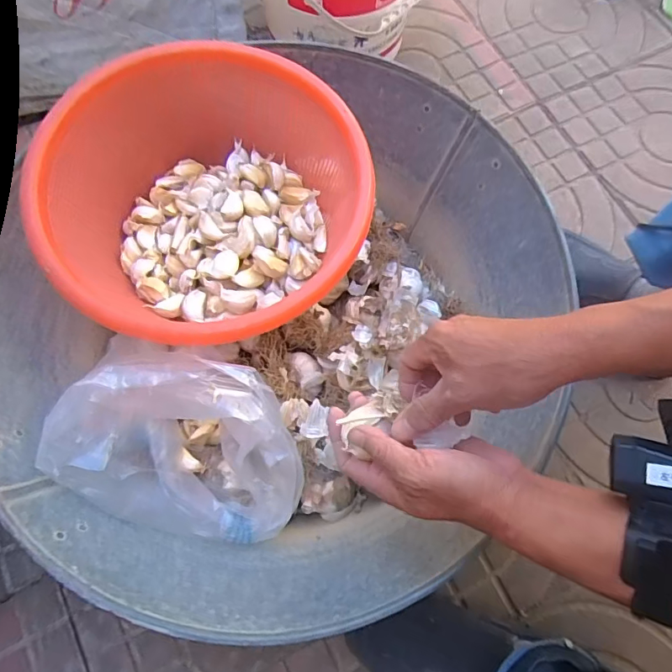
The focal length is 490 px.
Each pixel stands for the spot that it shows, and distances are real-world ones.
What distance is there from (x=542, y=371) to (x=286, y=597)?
29.9 cm

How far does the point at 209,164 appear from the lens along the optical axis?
2.101ft

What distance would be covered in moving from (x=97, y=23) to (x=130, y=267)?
0.38m

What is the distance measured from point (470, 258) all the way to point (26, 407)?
0.52 metres

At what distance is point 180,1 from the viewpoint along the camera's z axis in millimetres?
683

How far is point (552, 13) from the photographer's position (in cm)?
84.7

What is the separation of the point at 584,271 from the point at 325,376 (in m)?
0.36

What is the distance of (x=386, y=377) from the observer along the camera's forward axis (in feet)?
1.92

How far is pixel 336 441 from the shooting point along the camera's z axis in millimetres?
394

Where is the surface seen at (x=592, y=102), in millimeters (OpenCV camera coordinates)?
(422, -385, 791)

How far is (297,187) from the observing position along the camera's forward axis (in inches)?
24.05

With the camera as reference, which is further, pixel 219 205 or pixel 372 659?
pixel 219 205

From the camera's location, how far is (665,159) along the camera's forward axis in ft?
2.50

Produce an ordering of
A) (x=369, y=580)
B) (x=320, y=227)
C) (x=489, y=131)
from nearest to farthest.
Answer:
(x=369, y=580)
(x=489, y=131)
(x=320, y=227)

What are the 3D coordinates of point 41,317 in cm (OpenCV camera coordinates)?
(-33.3, -2.1, 55.4)

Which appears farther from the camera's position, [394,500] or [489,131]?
[489,131]

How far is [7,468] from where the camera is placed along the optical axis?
0.44m

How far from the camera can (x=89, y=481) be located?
474mm

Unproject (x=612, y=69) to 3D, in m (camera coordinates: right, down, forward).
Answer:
(0.469, -0.452, 0.814)

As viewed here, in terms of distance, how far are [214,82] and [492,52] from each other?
1.715ft

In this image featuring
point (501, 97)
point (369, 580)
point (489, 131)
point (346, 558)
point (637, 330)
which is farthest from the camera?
point (501, 97)

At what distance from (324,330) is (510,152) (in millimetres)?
293

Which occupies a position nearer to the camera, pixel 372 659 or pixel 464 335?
pixel 464 335
